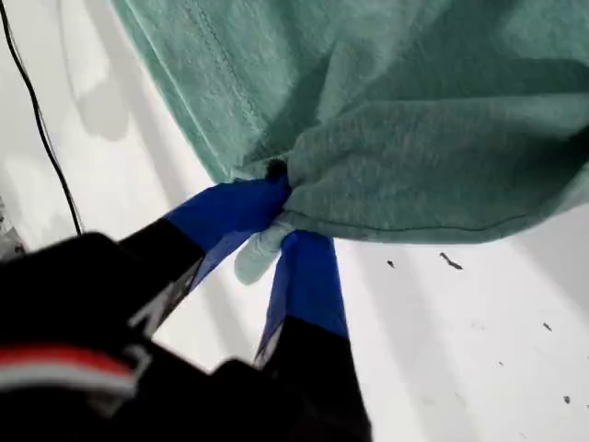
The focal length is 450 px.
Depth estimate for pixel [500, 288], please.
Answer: 19.2 cm.
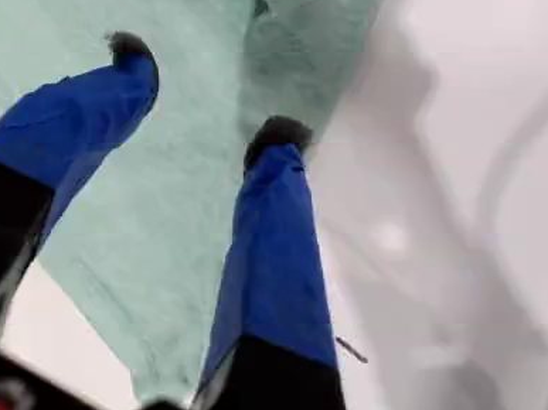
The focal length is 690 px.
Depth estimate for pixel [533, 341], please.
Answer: 23.4 cm.
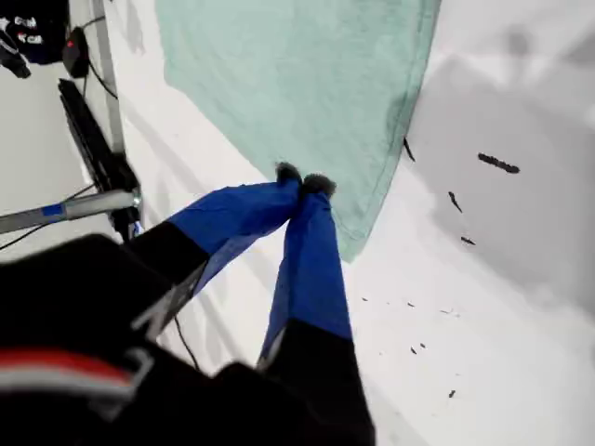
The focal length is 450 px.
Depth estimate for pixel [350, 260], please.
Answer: 22.3 cm.
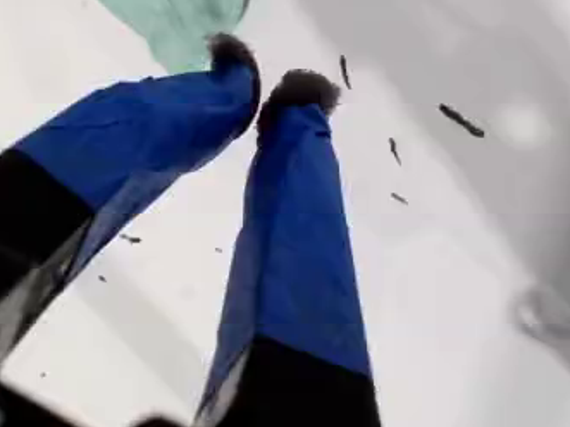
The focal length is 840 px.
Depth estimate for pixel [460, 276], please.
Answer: 25.7 cm.
